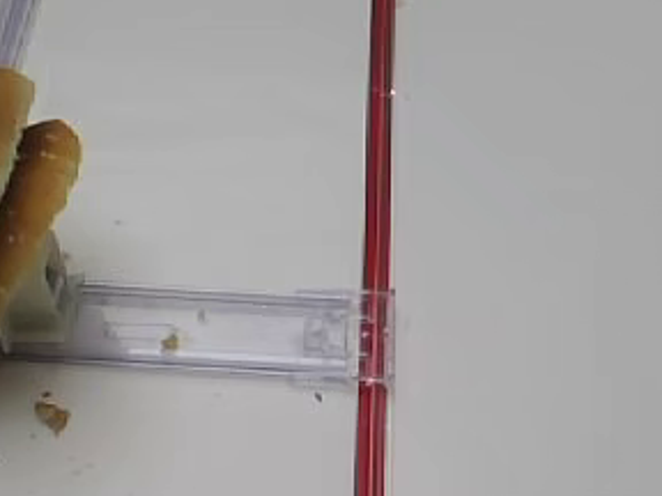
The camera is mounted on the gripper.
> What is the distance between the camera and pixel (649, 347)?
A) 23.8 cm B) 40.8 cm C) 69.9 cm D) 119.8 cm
B
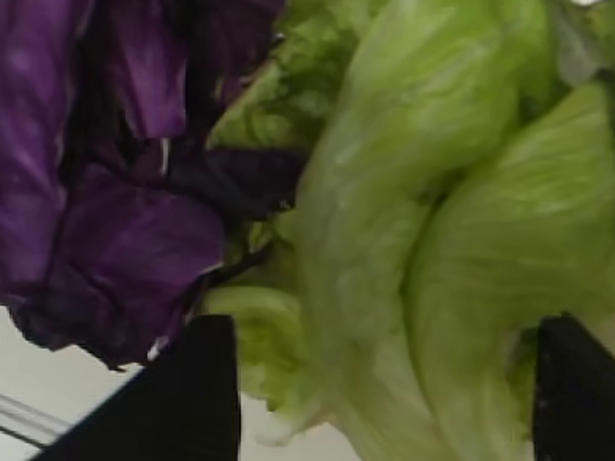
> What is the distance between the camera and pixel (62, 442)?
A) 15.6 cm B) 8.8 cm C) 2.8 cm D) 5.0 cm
B
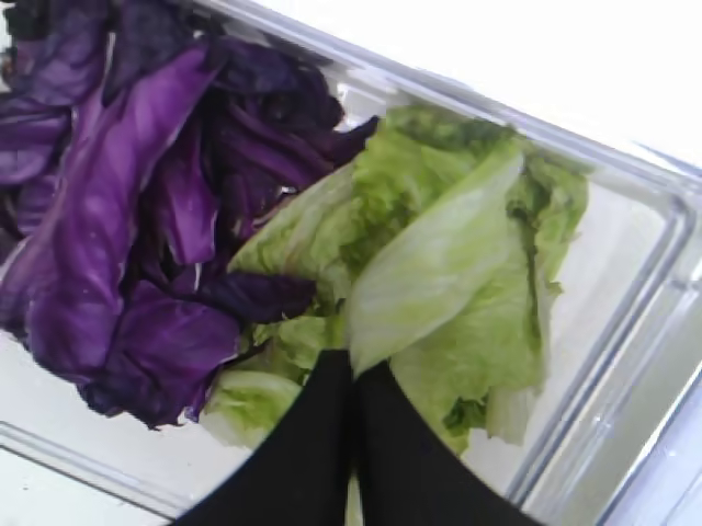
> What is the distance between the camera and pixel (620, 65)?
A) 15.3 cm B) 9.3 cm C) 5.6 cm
A
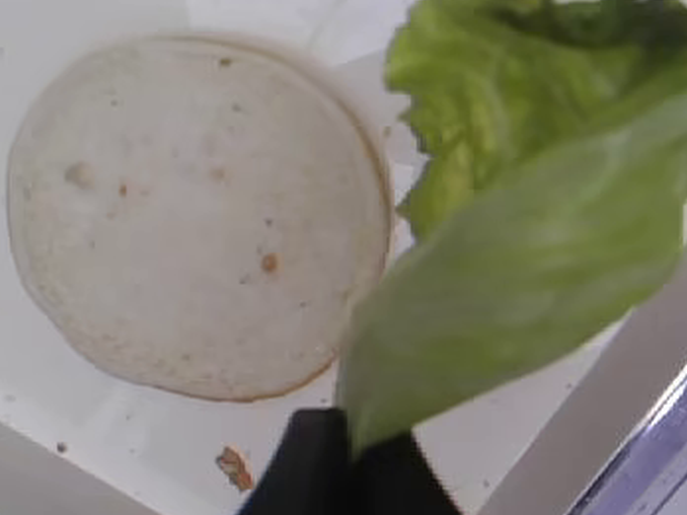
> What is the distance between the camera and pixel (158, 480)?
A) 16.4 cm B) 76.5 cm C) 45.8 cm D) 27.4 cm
D
